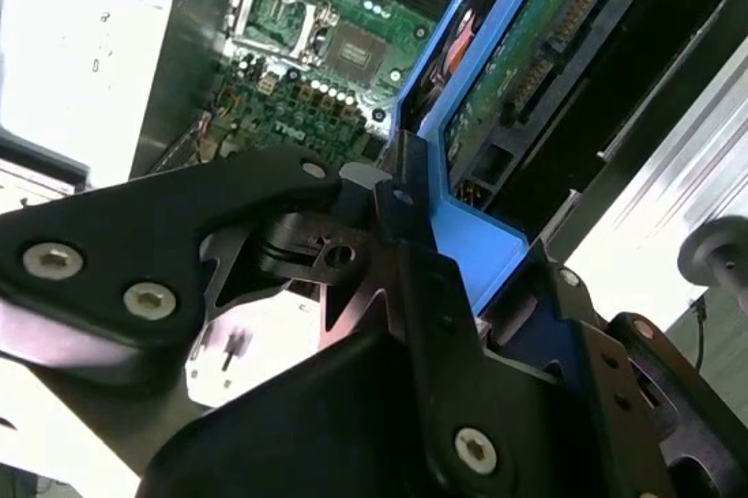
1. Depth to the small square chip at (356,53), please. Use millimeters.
414 millimeters.
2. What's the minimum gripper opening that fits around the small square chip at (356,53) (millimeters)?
40 millimeters.
